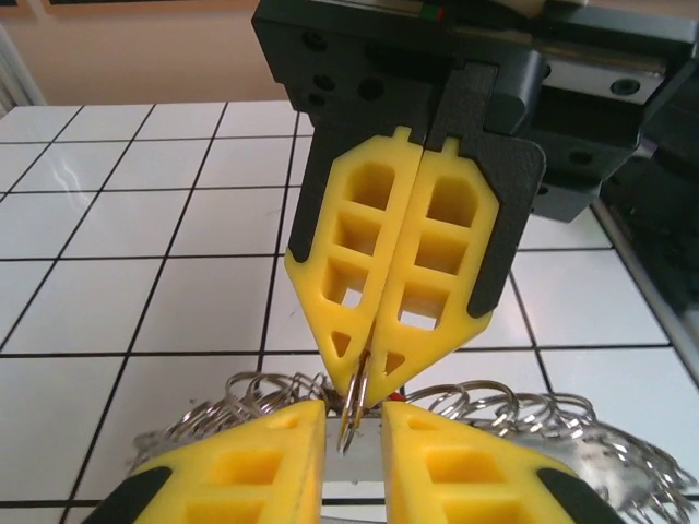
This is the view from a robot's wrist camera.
far object the spot at column 205, row 276 vs the spot at column 583, row 55 = The spot at column 205, row 276
the spot at column 70, row 352 range from camera = 32.2 centimeters
the spot at column 164, row 151 camera range = 50.7 centimeters
the spot at column 82, row 40 depth (from camera) = 58.6 centimeters
far object the spot at column 75, row 254 vs the spot at column 409, row 116 = The spot at column 75, row 254
distance the spot at column 409, row 116 to the spot at column 82, row 40 = 67.2 centimeters
